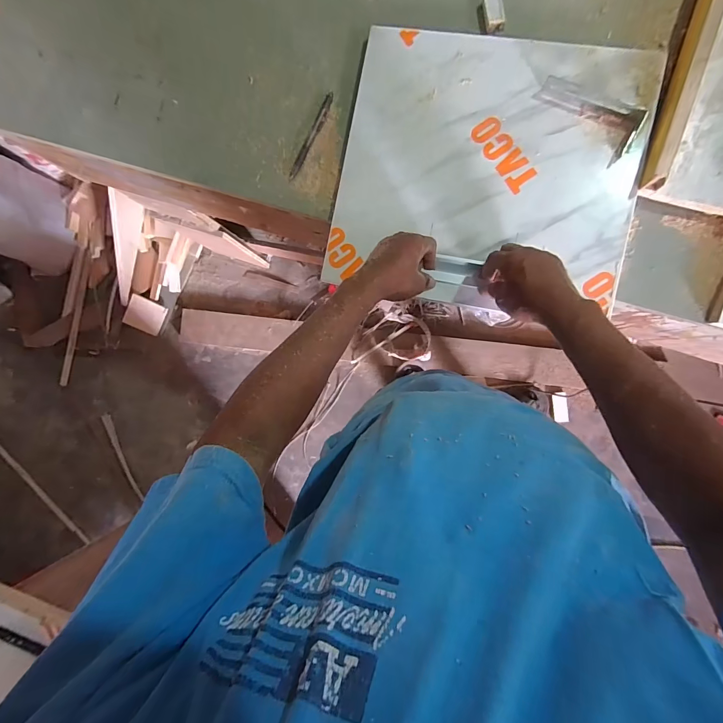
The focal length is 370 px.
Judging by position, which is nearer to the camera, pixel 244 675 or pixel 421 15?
pixel 244 675

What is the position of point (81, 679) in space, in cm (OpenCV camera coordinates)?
(-12.1, 13.7, 16.1)

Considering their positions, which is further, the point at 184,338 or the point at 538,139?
the point at 184,338

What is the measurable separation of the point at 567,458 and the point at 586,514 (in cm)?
5.1

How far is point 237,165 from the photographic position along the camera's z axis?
1.985 ft

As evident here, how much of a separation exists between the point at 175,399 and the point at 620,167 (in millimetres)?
1614

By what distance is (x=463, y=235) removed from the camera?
0.54 meters

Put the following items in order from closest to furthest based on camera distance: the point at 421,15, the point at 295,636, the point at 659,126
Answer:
the point at 295,636, the point at 659,126, the point at 421,15

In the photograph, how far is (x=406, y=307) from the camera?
1340 mm

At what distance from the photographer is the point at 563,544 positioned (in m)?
0.24

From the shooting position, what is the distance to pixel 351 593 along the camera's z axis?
0.18 metres

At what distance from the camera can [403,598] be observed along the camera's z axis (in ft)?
0.60

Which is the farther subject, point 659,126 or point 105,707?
point 659,126

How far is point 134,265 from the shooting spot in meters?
1.44

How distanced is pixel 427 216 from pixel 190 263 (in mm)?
1257

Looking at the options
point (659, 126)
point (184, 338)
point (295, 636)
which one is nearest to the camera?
point (295, 636)

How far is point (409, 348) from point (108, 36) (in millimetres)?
1059

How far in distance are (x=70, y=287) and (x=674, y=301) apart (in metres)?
1.92

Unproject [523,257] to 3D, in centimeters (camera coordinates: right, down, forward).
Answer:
(19.4, -12.4, 44.4)

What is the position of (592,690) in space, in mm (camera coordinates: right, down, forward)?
(101, 144, 162)

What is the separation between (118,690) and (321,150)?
2.098 feet

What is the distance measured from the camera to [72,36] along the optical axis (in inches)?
25.92

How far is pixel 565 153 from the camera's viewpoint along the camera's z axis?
52.3cm
